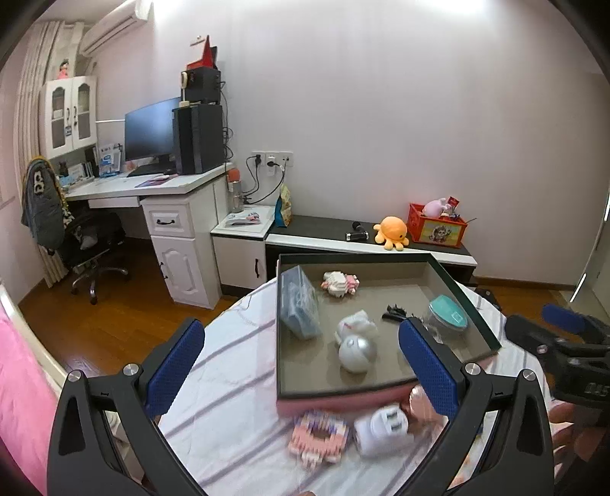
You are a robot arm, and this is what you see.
- Looking at this photo, what's the depth of point (163, 192) (cm)? No need to be exact. Leave out the unit.
= 93
- please estimate depth for point (329, 197)
Report lengths in cm. No need to be exact. Leave out the unit.
= 140
- How far away does point (362, 387) sit from the point where this was shot (cm)? No need to be exact. Leave out the unit.
= 19
